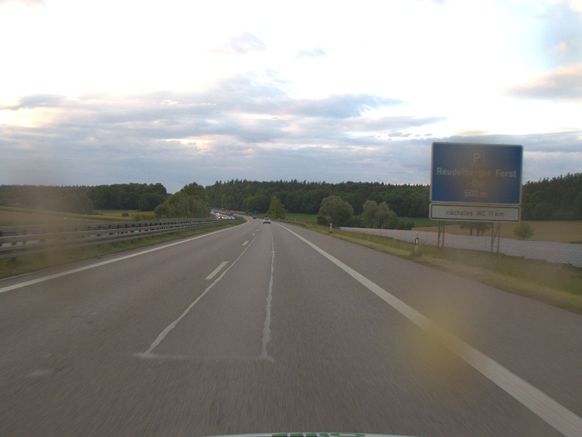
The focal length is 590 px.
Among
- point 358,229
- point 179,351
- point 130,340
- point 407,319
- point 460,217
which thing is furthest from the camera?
point 358,229

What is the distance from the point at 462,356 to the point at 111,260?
620 inches

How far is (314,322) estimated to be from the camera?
8648 mm

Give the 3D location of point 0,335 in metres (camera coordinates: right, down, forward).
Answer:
(-3.72, 1.43, 7.52)

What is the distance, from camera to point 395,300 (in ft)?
36.2

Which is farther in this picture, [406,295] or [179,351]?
[406,295]

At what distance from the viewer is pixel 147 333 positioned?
7.73m

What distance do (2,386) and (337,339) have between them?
382cm

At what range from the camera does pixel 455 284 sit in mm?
13876

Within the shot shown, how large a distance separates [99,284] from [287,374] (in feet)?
27.7

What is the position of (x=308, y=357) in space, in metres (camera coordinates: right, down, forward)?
(0.19, 1.45, 6.46)

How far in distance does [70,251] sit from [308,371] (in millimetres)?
17062

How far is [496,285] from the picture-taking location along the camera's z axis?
13791 mm

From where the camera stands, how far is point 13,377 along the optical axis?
5573 mm

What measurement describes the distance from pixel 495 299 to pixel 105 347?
7.48m

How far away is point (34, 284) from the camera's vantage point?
13004 mm

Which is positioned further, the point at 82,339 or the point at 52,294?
the point at 52,294

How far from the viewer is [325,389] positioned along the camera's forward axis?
17.3 ft

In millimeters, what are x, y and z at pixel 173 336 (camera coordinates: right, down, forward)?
(-1513, 1445, 7578)

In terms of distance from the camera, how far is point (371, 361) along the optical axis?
20.7 ft

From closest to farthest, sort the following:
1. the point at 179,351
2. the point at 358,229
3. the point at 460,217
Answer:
1. the point at 179,351
2. the point at 460,217
3. the point at 358,229

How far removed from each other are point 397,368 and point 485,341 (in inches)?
77.7
